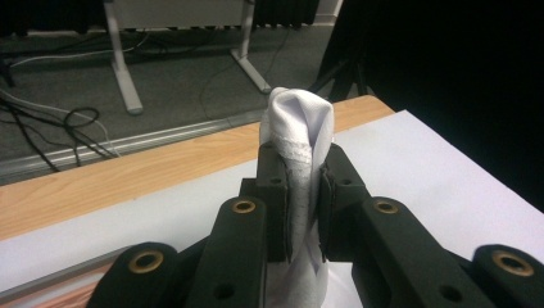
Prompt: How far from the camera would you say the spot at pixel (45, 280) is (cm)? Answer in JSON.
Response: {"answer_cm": 20.3}

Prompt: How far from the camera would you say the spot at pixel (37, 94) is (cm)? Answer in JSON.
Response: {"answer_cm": 131.9}

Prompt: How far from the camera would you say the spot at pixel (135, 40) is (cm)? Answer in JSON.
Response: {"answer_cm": 174.7}

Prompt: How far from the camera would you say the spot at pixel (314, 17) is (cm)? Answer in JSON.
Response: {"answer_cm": 257.9}

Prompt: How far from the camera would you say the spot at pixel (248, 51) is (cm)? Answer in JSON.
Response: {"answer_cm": 201.4}

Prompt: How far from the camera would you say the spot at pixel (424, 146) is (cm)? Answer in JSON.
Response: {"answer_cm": 56.2}

